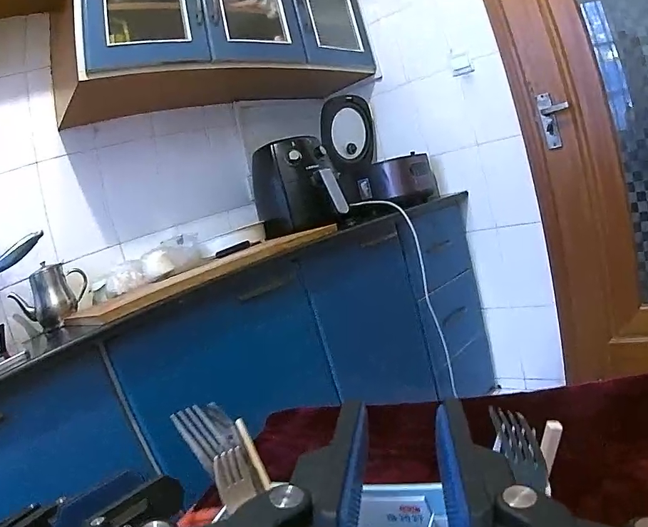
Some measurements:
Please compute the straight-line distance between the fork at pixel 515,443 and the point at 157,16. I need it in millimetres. It comes to 1226 mm.
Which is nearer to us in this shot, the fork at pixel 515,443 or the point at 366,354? The fork at pixel 515,443 sits closer.
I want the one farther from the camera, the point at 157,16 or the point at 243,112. I'd go with the point at 243,112.
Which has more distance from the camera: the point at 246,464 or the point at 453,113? the point at 453,113
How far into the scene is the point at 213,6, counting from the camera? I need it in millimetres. Close to 1088 mm.
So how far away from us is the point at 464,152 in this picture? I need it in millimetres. Maybe 1452 mm.
